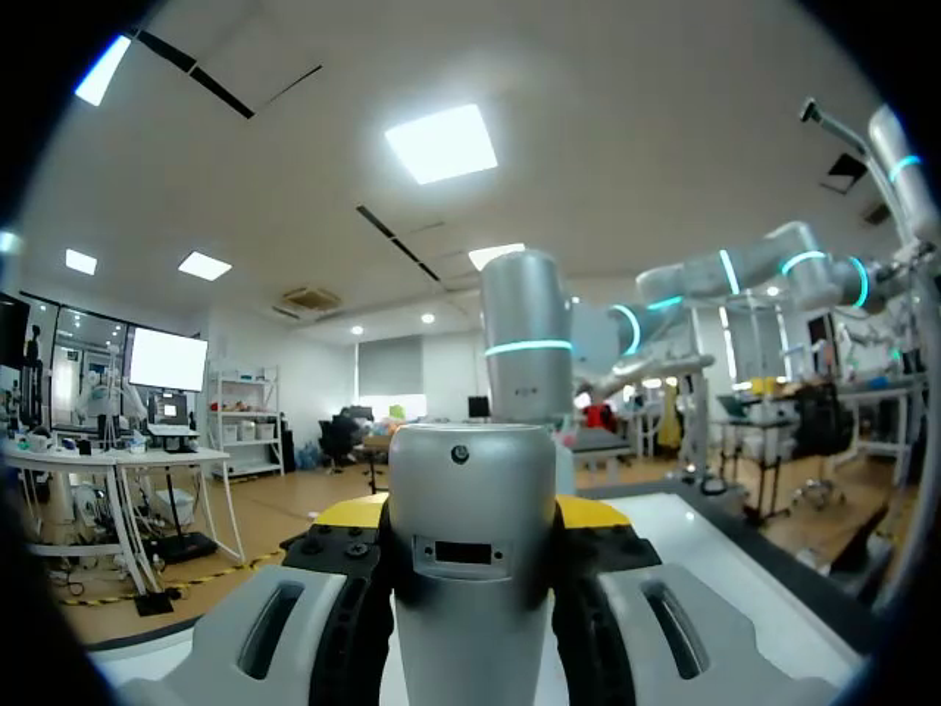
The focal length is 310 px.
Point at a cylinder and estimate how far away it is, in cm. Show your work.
Position in the image: (527, 309)
Endpoints: (486, 338), (569, 334)
Size in pixels = √((569 − 486)² + (338 − 334)²) = 83 px
True size ≈ 9.1 cm
Distance = focal length × true size / size in pixels = 310 × 9.1 / 83 = 34.0 cm
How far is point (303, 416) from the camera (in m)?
4.818
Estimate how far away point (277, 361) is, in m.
4.450
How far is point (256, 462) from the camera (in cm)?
371.6
